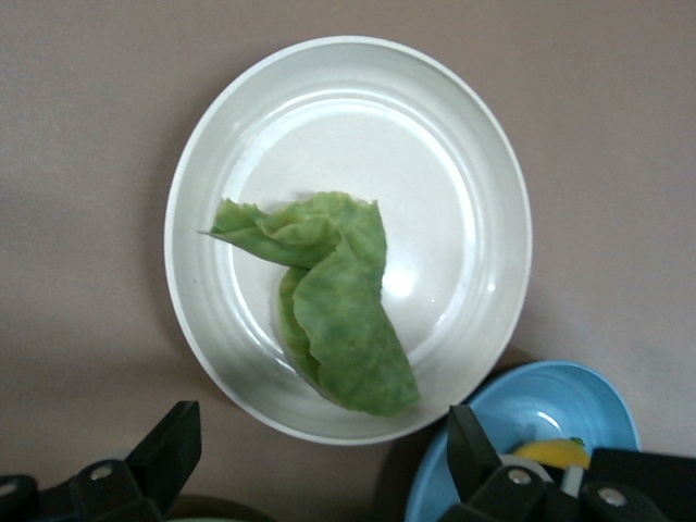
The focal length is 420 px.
(1) To get the beige plate @ [457, 163] over to the lettuce @ [338, 305], would it have to go right or left in the image? Format: JSON
Solution: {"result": "left"}
(2) Sideways direction to move the gripper toward the blue plate @ [566, 397]? Format: JSON
Solution: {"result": "right"}
(3) With respect to the image's vertical axis, is the beige plate @ [457, 163] displaced down or up from the lettuce @ [338, 305]? Format: JSON
Solution: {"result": "up"}
(4) Which is it for the lettuce @ [338, 305] to reach the blue plate @ [566, 397]: farther from the camera, or closer to it? Format: JSON
Solution: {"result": "farther"}
(5) On screen, must the blue plate @ [566, 397] move down or up to reach the beige plate @ [457, 163]? Format: JSON
Solution: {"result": "up"}
